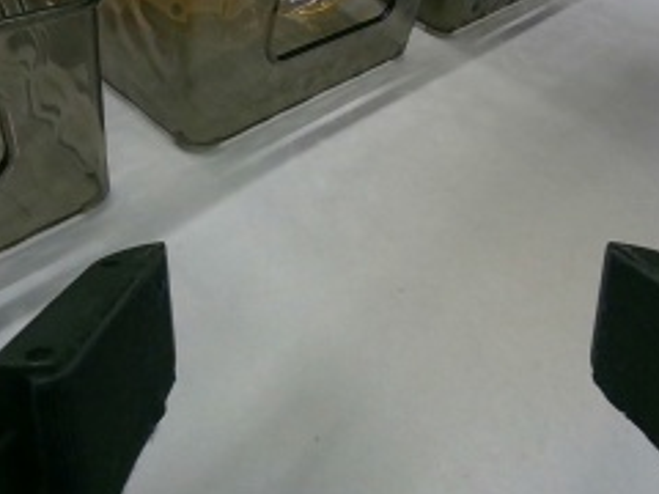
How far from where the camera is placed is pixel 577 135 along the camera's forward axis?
0.31 m

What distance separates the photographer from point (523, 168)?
0.908ft

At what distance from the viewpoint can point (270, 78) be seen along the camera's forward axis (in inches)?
9.51

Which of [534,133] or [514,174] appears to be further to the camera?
[534,133]

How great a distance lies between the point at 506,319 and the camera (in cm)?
21.3

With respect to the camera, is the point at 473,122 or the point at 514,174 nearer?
the point at 514,174

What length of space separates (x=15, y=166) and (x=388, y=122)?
0.539 feet

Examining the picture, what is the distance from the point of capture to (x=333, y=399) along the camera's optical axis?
0.18 metres

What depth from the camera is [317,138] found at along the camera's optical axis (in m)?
0.26

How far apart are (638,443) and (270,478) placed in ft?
0.39

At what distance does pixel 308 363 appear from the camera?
0.608ft

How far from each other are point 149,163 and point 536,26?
0.28 metres

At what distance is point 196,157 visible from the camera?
23.6 cm

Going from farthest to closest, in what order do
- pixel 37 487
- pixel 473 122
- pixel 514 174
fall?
pixel 473 122 → pixel 514 174 → pixel 37 487

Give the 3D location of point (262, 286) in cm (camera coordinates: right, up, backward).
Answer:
(-2.3, -1.3, -20.2)

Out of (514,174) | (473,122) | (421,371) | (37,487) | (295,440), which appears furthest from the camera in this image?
(473,122)

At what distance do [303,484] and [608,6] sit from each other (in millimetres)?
422

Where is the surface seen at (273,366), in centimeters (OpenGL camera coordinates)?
(-1.7, -3.6, -18.2)

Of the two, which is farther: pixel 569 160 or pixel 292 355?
pixel 569 160

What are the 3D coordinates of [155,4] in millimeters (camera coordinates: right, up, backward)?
(-60, 83, -202)

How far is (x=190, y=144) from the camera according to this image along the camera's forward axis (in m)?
0.23

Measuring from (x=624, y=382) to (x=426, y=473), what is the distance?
9.0cm

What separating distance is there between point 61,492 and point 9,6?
7.34 inches
